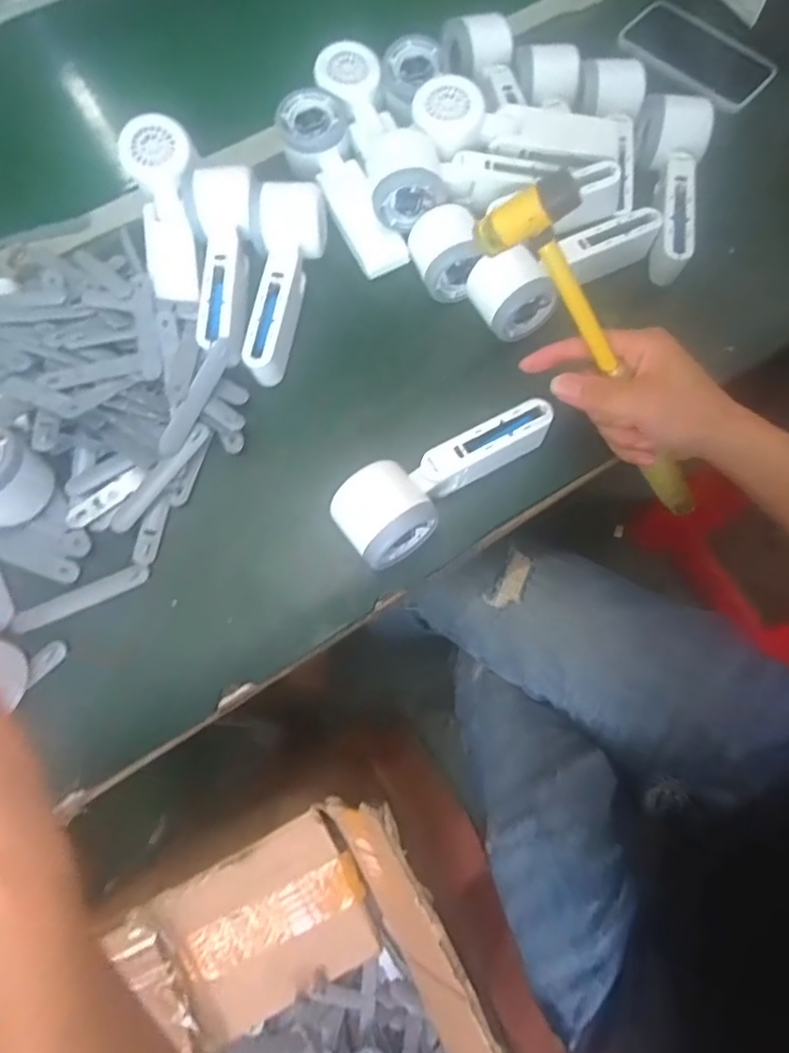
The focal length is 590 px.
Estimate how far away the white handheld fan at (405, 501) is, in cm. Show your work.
Endpoints: (358, 555), (543, 398)
Physical size ~ 17.3 cm
Size in the image = sqrt((543 - 358)**2 + (555 - 398)**2) = 243 px
Depth = focal length * physical size / size in the image = 590 * 17.3 / 243 = 42.0 cm
